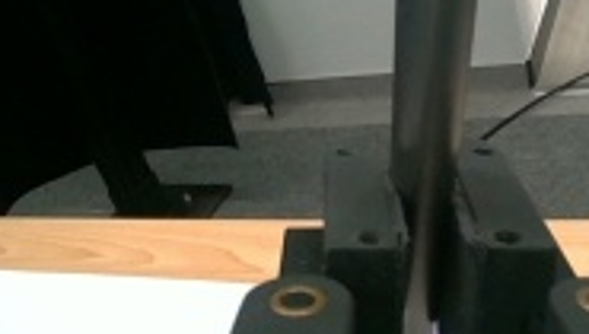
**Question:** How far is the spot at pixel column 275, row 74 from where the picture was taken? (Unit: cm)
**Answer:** Around 206.2 cm.

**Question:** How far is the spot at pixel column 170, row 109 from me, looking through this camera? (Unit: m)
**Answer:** Around 1.556 m.

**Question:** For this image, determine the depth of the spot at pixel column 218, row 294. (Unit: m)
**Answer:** Around 0.379 m.

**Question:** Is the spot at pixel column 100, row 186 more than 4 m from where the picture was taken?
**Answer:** Nope.

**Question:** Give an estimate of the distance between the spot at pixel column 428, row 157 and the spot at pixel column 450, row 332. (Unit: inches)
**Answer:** Around 0.9 in.

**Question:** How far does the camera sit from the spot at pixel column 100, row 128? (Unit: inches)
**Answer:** Around 62.5 in.

